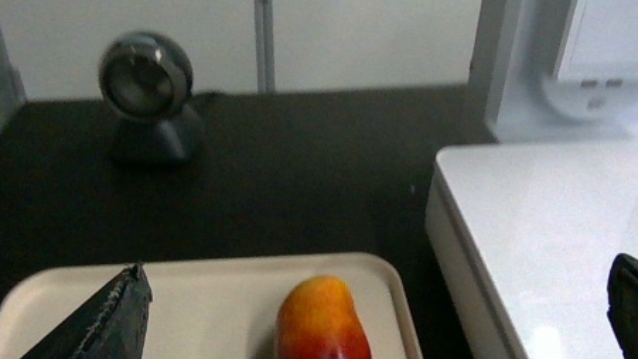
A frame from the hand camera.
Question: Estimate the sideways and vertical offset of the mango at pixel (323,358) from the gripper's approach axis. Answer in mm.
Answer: Left 10 mm, down 202 mm.

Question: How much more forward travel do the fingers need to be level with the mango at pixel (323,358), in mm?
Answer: ~148 mm.

